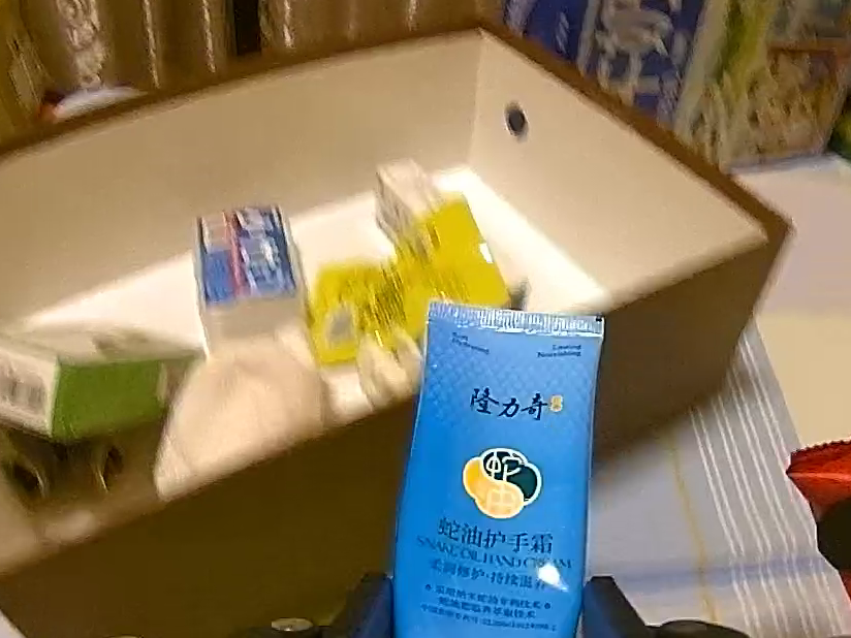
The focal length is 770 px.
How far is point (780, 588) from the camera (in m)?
0.330
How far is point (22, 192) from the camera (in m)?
0.329
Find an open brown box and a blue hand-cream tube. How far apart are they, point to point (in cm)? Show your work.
Open brown box: at (719, 327), depth ~ 33.8 cm
Blue hand-cream tube: at (497, 536), depth ~ 15.9 cm
Offset in the image plane ~ 11.9 cm
Depth offset = 33.8 - 15.9 = 17.9 cm
Straight-line distance = sqrt(offset in the image plane**2 + depth offset**2) = sqrt(11.9**2 + 17.9**2) = 21.5 cm
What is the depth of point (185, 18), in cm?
129.3
